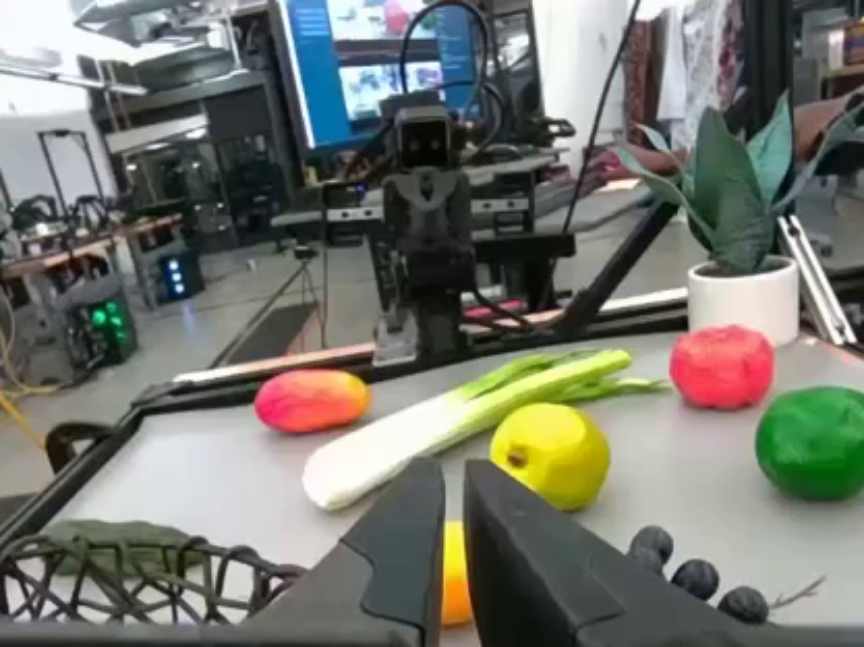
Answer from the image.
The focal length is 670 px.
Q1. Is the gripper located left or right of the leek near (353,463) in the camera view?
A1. right

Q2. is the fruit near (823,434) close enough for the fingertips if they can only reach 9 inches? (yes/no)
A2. No

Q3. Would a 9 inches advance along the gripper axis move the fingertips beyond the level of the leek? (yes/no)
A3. No

